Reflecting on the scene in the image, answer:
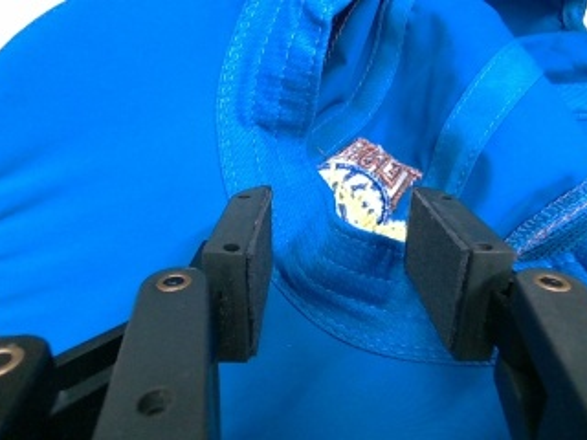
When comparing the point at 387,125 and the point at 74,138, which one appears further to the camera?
the point at 387,125

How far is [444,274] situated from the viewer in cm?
8.0

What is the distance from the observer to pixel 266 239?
0.096 meters

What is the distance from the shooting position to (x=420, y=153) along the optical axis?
0.120 metres

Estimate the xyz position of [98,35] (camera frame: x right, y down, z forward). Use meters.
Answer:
(-0.051, -0.049, 0.107)

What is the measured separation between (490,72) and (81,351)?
0.119 metres

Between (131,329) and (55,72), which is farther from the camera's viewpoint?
(55,72)

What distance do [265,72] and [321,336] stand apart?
80 millimetres

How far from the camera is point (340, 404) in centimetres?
10.7

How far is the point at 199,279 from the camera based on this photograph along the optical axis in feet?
0.243

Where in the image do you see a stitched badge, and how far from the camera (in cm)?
(371, 187), 12.8 cm

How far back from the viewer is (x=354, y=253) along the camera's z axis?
11.5cm

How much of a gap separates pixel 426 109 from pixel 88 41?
0.316 ft

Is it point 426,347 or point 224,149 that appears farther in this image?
point 224,149

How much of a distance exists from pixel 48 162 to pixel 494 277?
0.368 ft

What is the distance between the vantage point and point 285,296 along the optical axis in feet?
0.371

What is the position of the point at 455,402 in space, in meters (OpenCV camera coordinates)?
(0.041, 0.046, 0.098)

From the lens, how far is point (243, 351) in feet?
0.271
